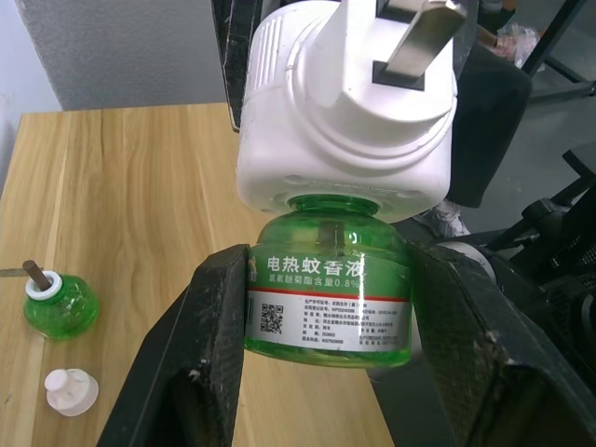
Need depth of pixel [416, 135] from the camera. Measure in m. roughly 0.075 metres
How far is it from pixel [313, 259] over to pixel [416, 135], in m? roughly 0.035 metres
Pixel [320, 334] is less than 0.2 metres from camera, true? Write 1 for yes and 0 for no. 1
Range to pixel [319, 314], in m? roughly 0.082 metres
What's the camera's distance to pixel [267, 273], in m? roughly 0.087 metres
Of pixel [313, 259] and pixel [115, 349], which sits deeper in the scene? pixel [115, 349]
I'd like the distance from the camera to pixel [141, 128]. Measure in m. roughly 0.450 metres
